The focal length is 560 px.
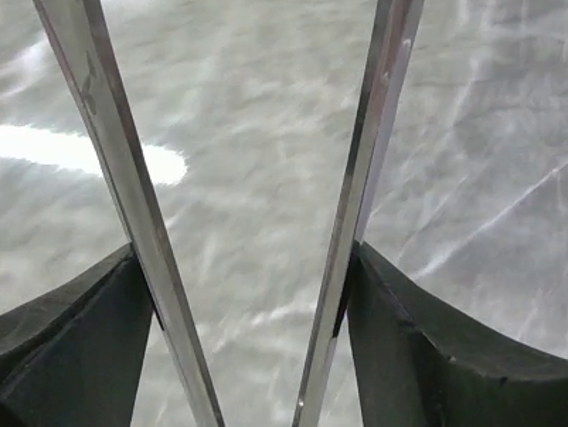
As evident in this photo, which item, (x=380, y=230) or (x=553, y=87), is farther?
(x=380, y=230)

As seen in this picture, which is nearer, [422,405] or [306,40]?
[422,405]

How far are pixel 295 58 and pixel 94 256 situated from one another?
0.153 meters

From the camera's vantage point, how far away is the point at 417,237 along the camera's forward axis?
0.279 meters

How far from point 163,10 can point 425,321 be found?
205mm

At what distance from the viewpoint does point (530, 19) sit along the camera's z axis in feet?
0.764

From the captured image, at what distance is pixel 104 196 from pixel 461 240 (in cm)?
18.2

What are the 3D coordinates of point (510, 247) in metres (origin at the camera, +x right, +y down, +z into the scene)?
(0.111, 0.016, 0.277)

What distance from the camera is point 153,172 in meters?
0.279

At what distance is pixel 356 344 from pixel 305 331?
184 mm

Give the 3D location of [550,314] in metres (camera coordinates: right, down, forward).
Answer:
(0.136, 0.051, 0.290)

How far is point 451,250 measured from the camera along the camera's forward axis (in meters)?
0.281

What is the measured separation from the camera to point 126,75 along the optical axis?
260 millimetres

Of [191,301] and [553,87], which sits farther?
[191,301]

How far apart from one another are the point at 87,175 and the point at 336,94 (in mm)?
134

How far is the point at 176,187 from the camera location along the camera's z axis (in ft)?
0.922

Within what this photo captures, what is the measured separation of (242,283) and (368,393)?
7.55 inches

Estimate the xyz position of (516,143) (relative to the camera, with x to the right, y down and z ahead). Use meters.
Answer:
(0.106, -0.032, 0.255)

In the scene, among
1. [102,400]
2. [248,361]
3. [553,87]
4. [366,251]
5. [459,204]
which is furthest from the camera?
[248,361]

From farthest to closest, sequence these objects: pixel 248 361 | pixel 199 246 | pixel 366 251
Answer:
pixel 248 361 > pixel 199 246 > pixel 366 251

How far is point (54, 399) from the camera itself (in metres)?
0.080

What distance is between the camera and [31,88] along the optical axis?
0.876 ft

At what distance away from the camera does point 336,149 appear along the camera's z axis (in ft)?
0.869
